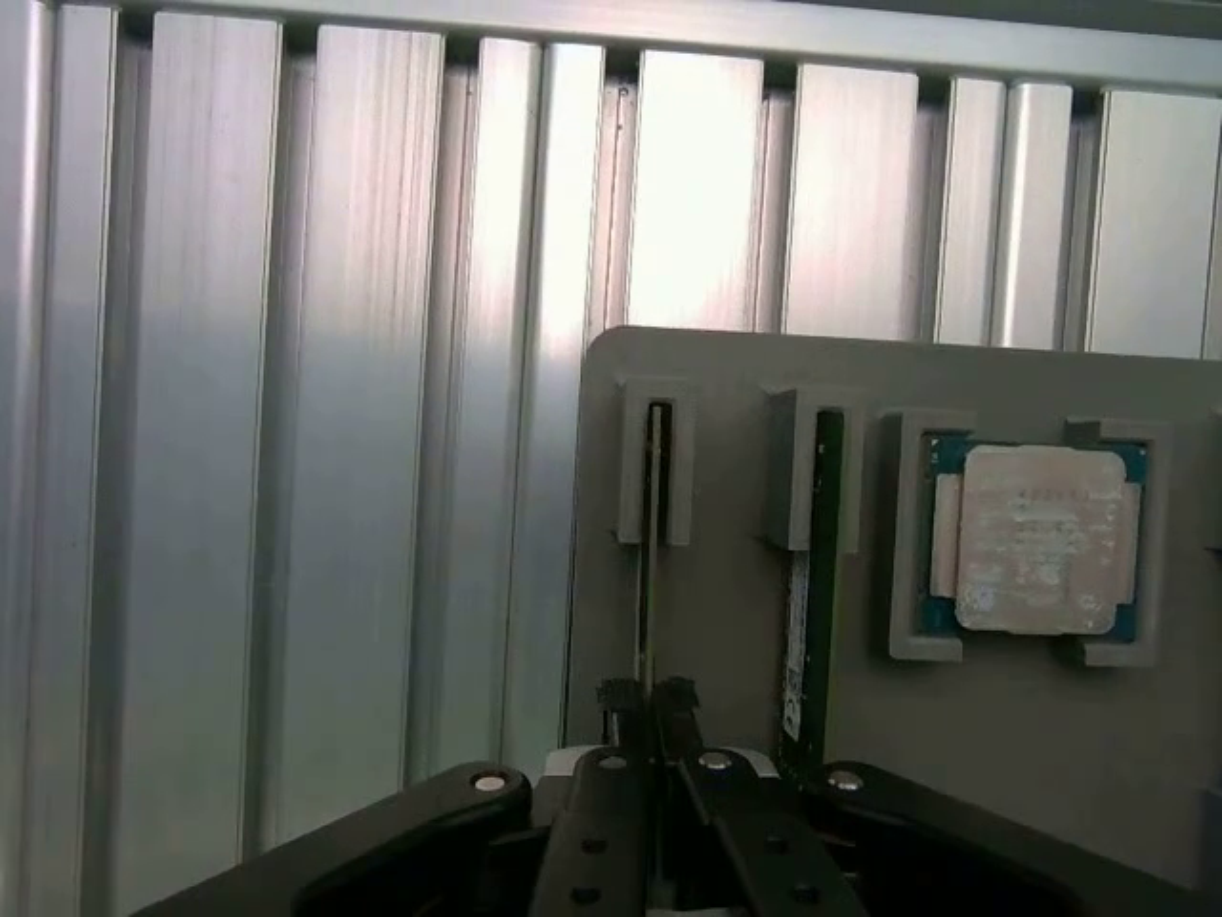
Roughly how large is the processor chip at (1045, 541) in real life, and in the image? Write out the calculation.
True span ~ 4.4 cm
Endpoints: (1041, 635), (1050, 446)
Span in pixels = sqrt((1050 - 1041)**2 + (635 - 446)**2) = 189 px
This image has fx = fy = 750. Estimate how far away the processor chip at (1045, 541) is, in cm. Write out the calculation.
Depth = focal length * true span / span in pixels = 750 * 4.4 / 189 = 17.5 cm
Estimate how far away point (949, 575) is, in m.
0.173
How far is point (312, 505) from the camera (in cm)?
18.7
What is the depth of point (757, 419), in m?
0.182
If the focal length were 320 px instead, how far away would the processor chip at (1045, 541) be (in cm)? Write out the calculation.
Depth = focal length * true span / span in pixels = 320 * 4.4 / 189 = 7.4 cm
